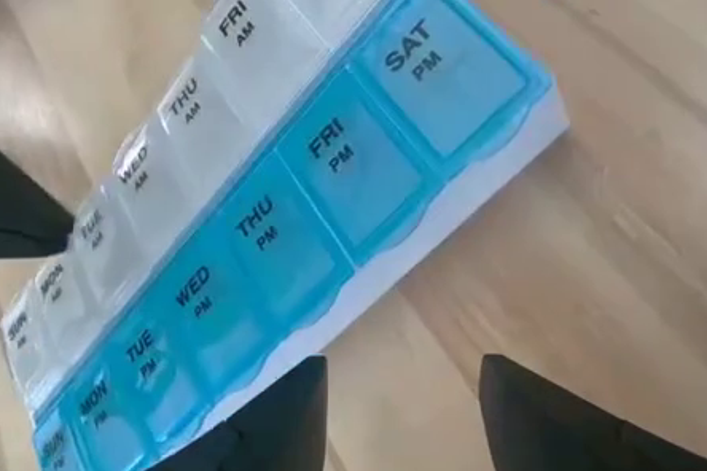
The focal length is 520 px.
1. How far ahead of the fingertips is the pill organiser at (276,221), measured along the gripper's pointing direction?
2.5 centimeters
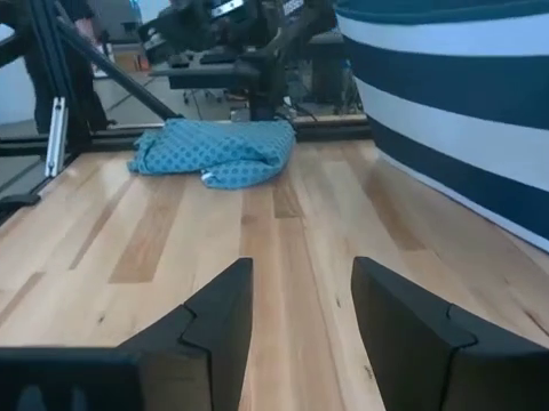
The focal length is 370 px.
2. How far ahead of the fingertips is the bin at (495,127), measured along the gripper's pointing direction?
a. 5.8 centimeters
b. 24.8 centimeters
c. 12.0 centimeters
b.
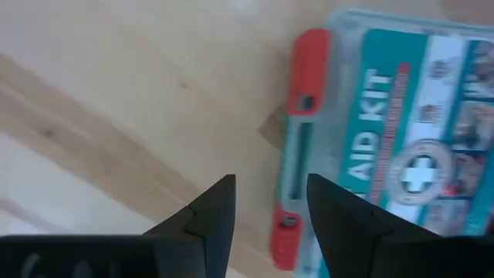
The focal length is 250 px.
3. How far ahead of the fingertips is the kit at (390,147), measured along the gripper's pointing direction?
1.2 centimeters
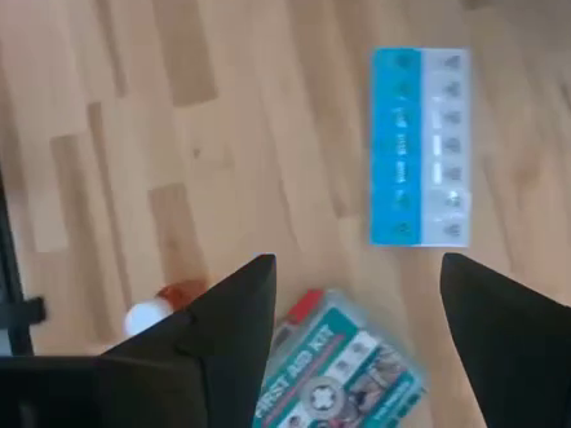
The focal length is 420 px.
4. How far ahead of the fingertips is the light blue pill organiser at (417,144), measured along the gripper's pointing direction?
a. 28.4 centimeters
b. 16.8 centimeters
a.
